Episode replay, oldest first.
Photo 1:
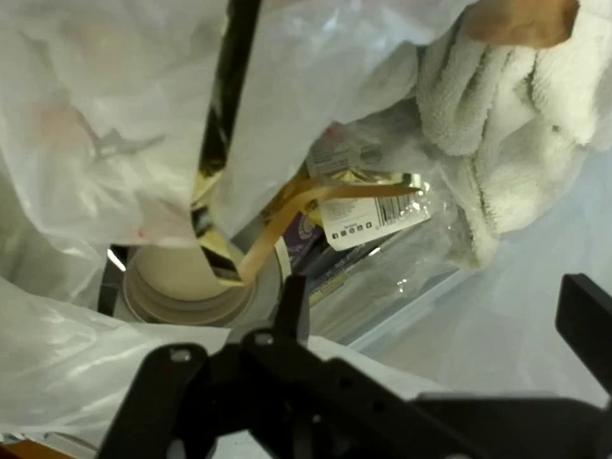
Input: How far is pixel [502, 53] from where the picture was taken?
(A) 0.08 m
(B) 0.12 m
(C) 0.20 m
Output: C
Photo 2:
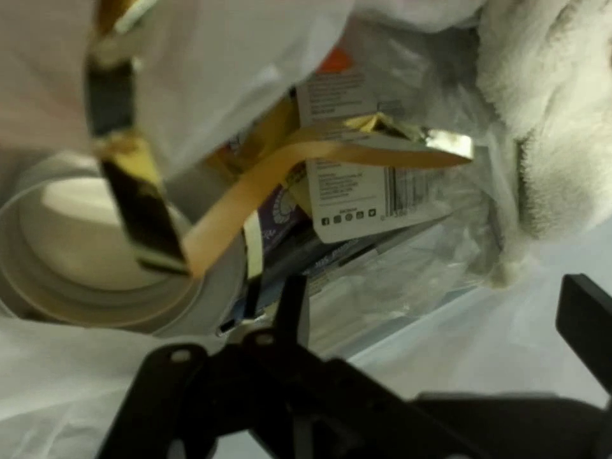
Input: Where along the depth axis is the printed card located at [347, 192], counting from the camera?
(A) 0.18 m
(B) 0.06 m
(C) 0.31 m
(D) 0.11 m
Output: A
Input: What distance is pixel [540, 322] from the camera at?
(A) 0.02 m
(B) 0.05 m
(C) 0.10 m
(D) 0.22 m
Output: D
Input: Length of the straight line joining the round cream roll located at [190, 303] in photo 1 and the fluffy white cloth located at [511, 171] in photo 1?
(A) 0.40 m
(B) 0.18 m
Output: B
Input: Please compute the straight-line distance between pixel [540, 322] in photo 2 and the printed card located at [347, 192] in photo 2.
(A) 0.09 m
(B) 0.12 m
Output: B
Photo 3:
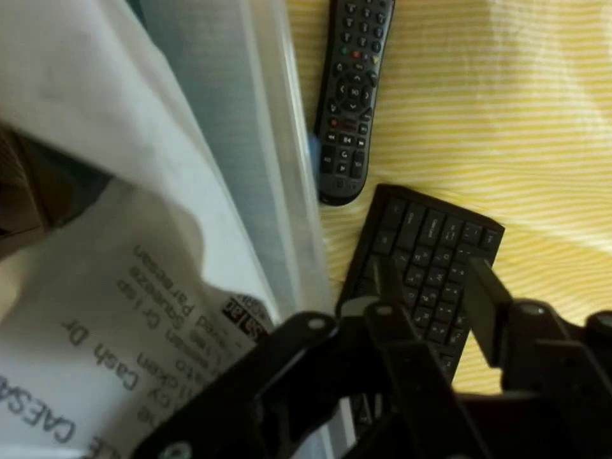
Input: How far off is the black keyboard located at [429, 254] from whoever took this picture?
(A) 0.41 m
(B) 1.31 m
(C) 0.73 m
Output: A
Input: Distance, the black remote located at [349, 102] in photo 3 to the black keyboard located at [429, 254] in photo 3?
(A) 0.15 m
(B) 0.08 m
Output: A
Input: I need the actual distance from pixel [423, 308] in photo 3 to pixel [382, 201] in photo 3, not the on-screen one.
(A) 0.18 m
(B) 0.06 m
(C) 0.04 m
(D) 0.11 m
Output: D
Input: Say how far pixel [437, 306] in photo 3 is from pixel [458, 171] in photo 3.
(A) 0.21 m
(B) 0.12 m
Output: B
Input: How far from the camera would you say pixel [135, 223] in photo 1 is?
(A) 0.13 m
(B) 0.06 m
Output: A
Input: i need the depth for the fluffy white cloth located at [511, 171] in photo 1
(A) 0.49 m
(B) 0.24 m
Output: B
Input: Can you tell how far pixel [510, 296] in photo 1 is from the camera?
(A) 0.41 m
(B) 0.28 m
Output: B
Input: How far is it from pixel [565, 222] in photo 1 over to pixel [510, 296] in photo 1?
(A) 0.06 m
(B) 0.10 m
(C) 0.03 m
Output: A
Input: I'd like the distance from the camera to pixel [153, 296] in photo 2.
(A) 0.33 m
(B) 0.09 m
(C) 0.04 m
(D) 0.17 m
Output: D
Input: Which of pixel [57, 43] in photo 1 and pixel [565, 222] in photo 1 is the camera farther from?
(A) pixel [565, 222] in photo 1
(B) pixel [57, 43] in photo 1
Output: A
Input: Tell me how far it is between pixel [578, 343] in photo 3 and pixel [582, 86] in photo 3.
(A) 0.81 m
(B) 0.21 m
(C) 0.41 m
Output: C
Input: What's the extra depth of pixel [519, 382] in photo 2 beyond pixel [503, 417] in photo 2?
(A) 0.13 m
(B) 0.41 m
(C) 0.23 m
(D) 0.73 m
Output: A
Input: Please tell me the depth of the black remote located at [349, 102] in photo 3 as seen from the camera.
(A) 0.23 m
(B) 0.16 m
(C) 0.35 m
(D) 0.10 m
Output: C
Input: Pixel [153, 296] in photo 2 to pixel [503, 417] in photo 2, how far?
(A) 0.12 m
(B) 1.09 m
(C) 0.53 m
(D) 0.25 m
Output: A
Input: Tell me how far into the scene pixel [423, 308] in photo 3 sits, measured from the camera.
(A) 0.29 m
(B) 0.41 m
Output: B
